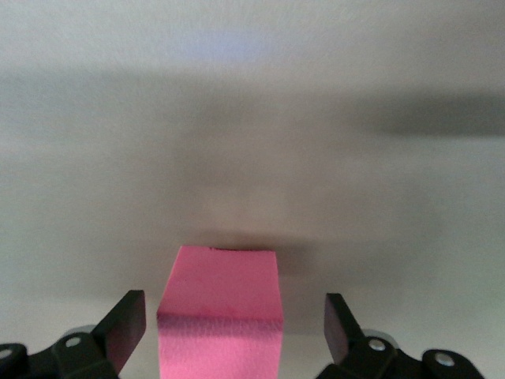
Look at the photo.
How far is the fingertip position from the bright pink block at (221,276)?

1.9 centimeters

